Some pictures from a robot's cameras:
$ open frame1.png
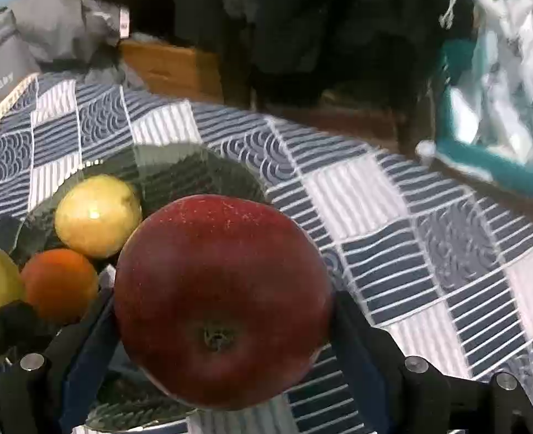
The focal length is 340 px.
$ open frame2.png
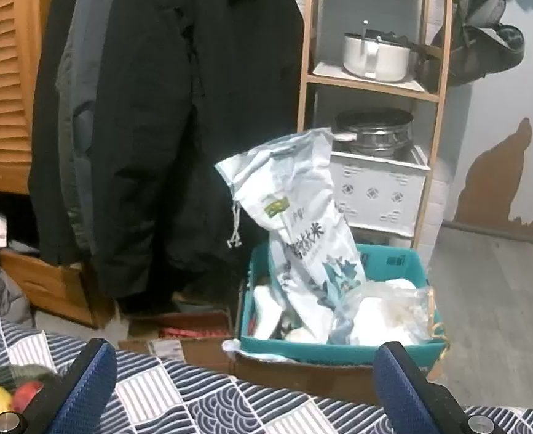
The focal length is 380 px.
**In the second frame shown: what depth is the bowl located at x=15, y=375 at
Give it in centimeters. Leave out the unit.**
41.3

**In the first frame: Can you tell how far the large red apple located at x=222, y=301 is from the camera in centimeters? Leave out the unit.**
9.0

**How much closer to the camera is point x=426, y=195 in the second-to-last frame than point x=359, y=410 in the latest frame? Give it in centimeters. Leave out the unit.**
13.9

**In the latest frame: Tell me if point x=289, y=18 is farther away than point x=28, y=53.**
yes

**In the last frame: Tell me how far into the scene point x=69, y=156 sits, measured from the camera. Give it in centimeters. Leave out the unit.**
61.5

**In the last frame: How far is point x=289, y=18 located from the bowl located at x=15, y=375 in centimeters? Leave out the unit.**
89.1

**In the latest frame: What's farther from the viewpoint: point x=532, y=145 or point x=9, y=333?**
point x=532, y=145

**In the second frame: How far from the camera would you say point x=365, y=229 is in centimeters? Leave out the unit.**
81.7

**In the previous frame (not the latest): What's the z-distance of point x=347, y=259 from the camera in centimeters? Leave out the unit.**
25.6

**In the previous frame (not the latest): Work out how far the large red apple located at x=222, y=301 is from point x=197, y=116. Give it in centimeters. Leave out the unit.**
29.8

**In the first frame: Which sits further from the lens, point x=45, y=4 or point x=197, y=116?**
point x=45, y=4

